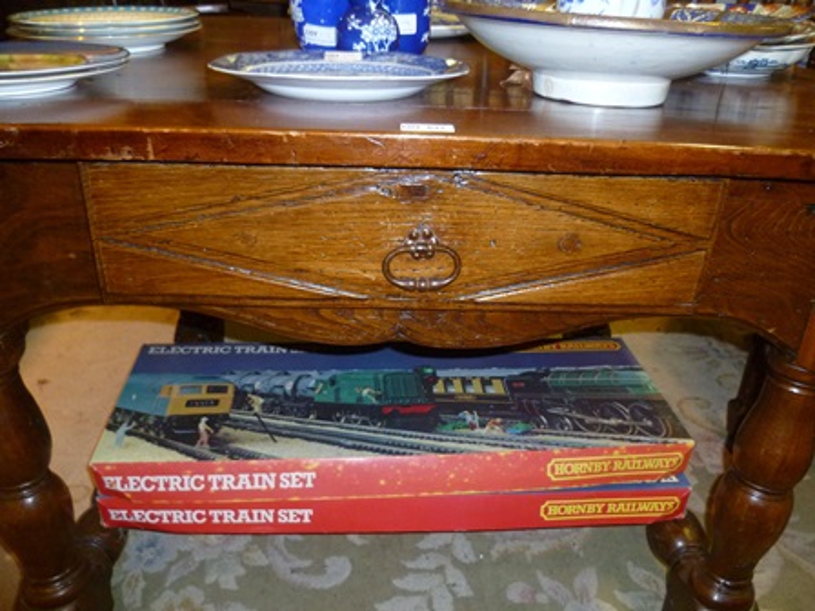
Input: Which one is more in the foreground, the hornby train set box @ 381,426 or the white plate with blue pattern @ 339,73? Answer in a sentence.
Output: Of the white plate with blue pattern @ 339,73 and the hornby train set box @ 381,426, the one nearer the lens is the white plate with blue pattern.
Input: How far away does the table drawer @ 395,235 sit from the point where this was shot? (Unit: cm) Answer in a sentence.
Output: Seen from the camera, the table drawer @ 395,235 lies at a depth of 91.6 cm.
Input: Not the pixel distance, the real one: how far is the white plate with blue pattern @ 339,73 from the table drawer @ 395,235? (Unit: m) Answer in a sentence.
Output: The white plate with blue pattern @ 339,73 and the table drawer @ 395,235 are 0.150 m apart.
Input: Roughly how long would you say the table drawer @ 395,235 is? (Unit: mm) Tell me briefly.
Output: Lengthwise, the table drawer @ 395,235 comes in at around 521 mm.
